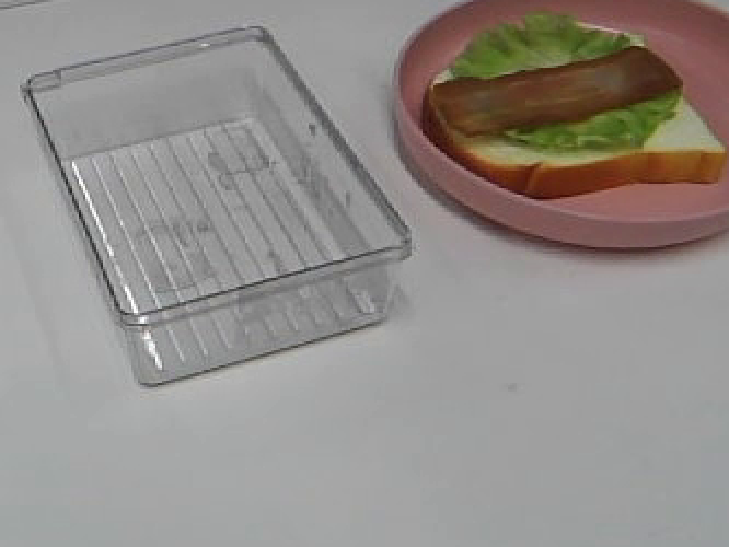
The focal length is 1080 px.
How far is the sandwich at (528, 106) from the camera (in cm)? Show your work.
Actual size ≈ 13.1 cm
Endpoints: (423, 117), (682, 92)
Size in pixels = √((682 - 423)² + (117 - 92)²) = 260 px
Distance = focal length · actual size / size in pixels = 1080 · 13.1 / 260 = 54.4 cm
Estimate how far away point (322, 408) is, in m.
0.465
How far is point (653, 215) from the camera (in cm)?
53.1
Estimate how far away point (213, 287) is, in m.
0.517
